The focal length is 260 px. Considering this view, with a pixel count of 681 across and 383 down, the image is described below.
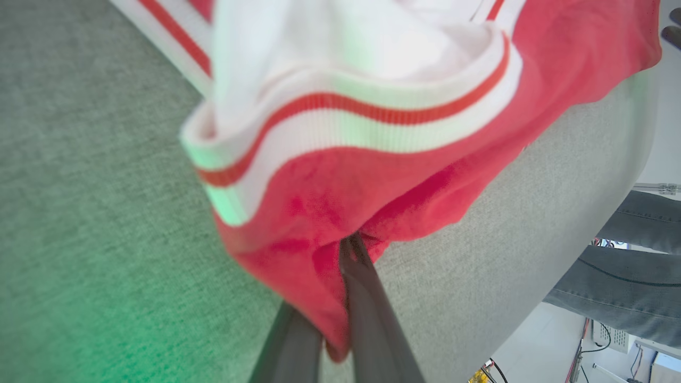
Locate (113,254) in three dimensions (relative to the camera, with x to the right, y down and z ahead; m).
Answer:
(-0.064, 0.020, 0.073)

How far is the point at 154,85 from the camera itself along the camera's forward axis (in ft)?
0.240

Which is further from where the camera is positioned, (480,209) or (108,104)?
(480,209)

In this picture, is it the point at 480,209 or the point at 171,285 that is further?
the point at 480,209

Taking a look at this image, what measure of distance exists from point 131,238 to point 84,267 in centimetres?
1.4

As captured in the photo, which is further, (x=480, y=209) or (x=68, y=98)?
(x=480, y=209)

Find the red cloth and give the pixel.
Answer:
[340, 212]

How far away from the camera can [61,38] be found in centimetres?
6.4

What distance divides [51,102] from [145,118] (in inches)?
0.87

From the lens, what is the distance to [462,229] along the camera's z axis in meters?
0.147

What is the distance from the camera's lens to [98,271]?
0.072 metres

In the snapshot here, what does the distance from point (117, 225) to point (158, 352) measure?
4.3 cm

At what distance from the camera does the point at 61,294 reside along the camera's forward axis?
0.068 m

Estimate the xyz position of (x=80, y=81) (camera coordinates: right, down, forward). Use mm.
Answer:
(-69, -27, 66)

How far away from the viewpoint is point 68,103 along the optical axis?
0.066m

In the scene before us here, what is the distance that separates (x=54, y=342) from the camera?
2.70 inches

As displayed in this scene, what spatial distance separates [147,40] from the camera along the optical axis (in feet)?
0.235

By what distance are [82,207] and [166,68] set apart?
0.045 m
